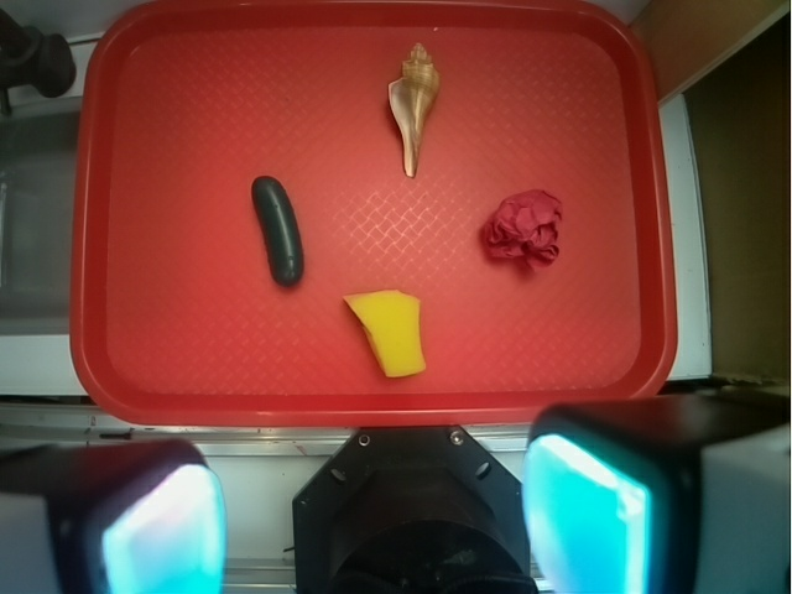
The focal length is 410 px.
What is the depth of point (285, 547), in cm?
29.7
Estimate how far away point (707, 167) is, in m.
0.319
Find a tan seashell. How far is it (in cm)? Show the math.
Position in the image: (413, 93)
Opposite edges: (390, 103), (427, 114)
Apparent span = sqrt((427 - 390)^2 + (114 - 103)^2) = 39 px
Real span ≈ 2.9 cm
Distance = focal length * real span / apparent span = 410 * 2.9 / 39 = 30.5 cm
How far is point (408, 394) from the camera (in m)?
0.299
